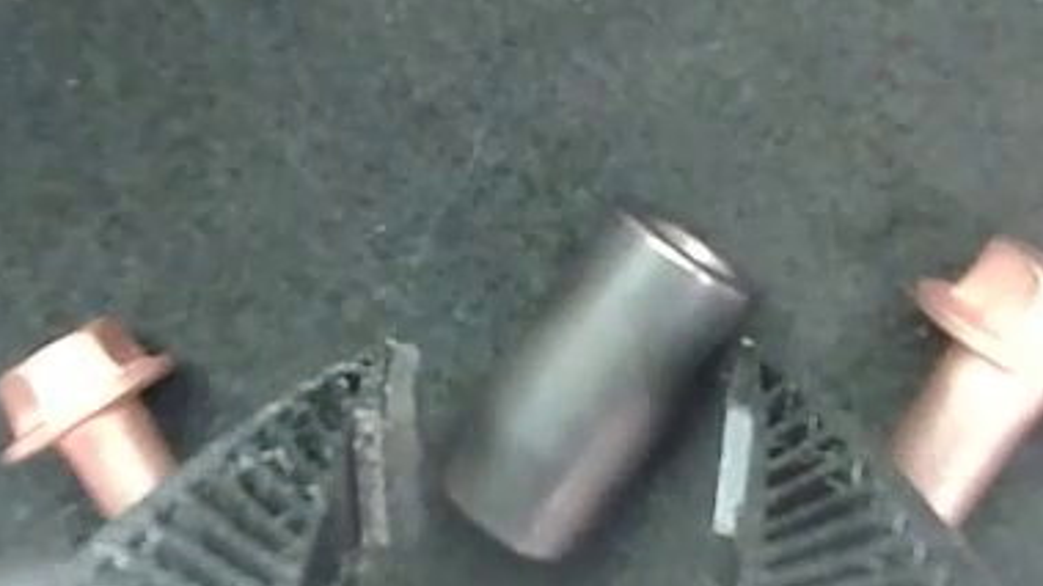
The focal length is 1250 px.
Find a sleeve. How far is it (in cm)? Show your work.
Location: (587, 370)
Edge pixels: (481, 530), (703, 243)
Span in the image = sqrt((703 - 481)^2 + (530 - 243)^2) = 363 px
Real span ≈ 3.7 cm
Depth = focal length * real span / span in the image = 1250 * 3.7 / 363 = 12.7 cm
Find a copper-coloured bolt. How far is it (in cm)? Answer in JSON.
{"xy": [1005, 359], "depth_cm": 11.2}
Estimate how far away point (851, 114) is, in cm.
12.7
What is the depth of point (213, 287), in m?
0.151
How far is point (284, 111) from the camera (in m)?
0.146
